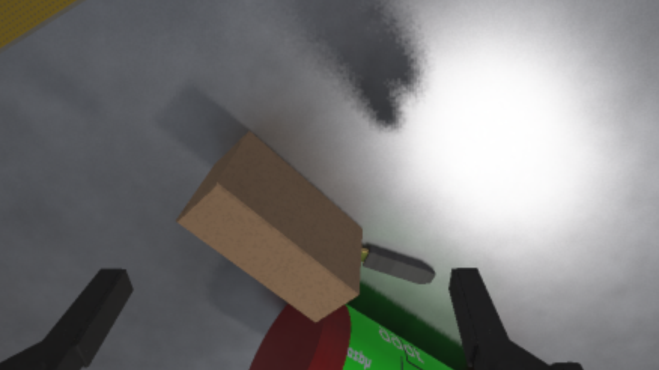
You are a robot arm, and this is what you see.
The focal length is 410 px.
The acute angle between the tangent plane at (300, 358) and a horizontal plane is 90 deg.
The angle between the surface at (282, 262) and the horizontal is 0 deg.
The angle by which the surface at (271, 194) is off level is 90 deg.
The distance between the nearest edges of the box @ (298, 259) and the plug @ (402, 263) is 0.5 centimeters.
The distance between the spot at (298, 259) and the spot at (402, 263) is 6.8 centimeters.
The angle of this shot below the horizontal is 56 deg.
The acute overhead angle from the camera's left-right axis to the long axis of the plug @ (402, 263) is 19 deg.
